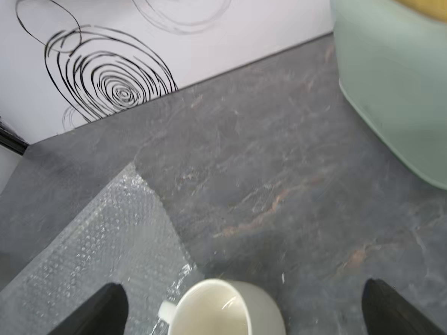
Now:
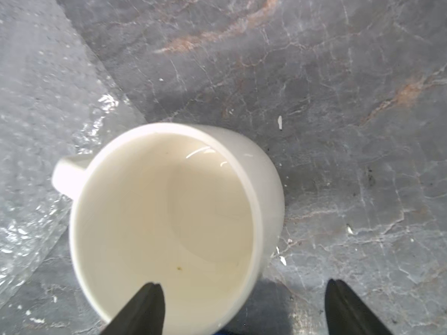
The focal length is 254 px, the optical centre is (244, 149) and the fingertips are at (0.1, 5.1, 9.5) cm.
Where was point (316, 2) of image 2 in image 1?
[298, 205]
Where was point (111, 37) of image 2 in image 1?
[190, 229]
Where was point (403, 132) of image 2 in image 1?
[358, 282]
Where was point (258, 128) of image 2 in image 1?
[270, 282]
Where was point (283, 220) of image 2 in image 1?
out of view
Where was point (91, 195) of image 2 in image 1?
[176, 324]
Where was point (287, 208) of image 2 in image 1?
out of view
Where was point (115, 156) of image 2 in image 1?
[190, 298]
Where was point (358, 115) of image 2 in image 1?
[329, 272]
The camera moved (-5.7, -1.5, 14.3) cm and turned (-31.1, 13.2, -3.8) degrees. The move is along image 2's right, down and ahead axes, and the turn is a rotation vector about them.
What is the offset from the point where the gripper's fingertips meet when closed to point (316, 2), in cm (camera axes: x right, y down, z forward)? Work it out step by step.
Match in image 1: (298, 205)
Lens distortion: small
Corrected for the turn = (298, 205) rotated by (31.1, -13.2, 3.8) degrees = (239, 65)
Parallax in x = 239 - 316 = -77 px
Pixels from centre = 239 - 244 = -5 px
Depth = (focal length * move right - pixels from centre * move ahead) / parallax = (254 * (-5.7) - (-5) * 14.3) / (-77) = (-1447.8 - (-71.5)) / (-77) = -1376.3 / (-77) = 17.9 cm
Right of the camera: about 5.1 cm
Down from the camera: about -9.7 cm
From the fingertips = (right, down, depth) - fingertips = (5.1, -9.7, 17.9) - (0.1, 5.1, 9.5) = (5.0, -14.8, 8.4) cm
Is that point where the fingertips would close? no
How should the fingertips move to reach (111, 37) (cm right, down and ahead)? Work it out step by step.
Match in image 1: (190, 229)
Lens distortion: small, but non-square pixels can throw off triangulation
Estimated depth: about 20.7 cm
Right of the camera: about -10.8 cm
Down from the camera: about -8.5 cm
From the fingertips = (right, down, depth) - fingertips = (-10.8, -8.5, 20.7) - (0.1, 5.1, 9.5) = (-10.9, -13.6, 11.2) cm
Is that point where the fingertips would close? no
